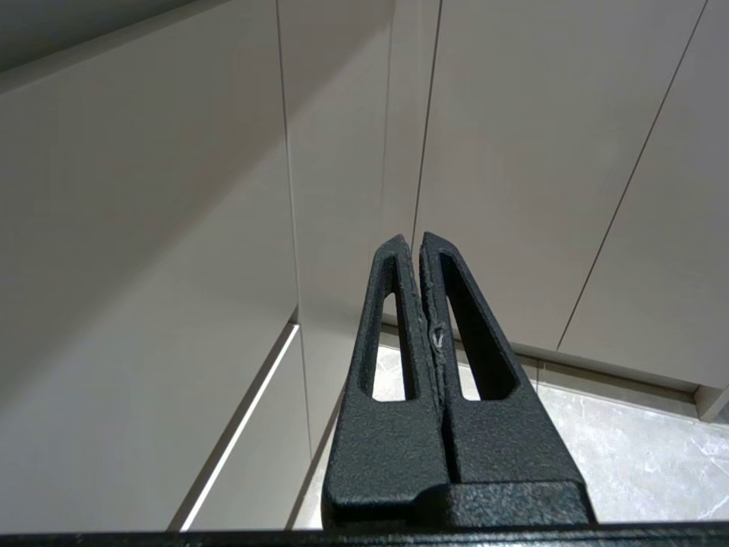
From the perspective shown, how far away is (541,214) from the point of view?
0.810 metres

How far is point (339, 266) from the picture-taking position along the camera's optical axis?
0.656 m

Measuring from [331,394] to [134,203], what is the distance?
1.970 ft

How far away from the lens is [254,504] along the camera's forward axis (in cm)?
55.2

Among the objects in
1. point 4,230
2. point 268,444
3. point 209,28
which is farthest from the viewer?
point 268,444

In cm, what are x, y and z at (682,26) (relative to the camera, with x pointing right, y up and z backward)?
(38.9, 30.2, -60.2)

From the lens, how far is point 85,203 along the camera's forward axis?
0.224 metres

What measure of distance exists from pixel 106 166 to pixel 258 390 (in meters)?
0.302

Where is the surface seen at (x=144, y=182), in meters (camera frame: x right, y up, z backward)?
(-0.115, 0.047, -0.259)

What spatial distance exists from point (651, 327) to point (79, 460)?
918 millimetres

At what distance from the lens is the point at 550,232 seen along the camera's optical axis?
825mm

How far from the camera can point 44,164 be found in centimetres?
19.9

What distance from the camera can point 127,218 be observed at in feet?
0.827

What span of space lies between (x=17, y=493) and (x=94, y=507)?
0.216 feet

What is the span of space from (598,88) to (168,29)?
606 mm

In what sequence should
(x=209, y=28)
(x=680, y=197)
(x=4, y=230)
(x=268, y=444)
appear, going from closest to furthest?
(x=4, y=230) → (x=209, y=28) → (x=268, y=444) → (x=680, y=197)

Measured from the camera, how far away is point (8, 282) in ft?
0.634

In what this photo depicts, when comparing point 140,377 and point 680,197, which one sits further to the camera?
point 680,197

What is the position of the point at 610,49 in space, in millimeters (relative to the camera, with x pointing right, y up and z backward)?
(319, 290, -638)

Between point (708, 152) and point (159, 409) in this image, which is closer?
point (159, 409)

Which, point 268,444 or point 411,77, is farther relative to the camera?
point 411,77

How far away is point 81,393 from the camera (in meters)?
0.247

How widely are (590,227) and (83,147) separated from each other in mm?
762
